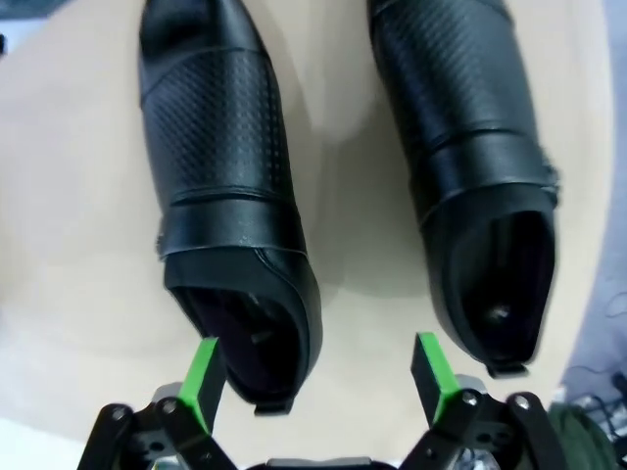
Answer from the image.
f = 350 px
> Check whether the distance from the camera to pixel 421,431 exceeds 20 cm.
Yes.
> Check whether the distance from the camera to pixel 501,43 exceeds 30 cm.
No.
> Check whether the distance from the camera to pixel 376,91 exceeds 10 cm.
Yes.
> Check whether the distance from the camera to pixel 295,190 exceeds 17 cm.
Yes.
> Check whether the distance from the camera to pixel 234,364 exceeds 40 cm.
No.
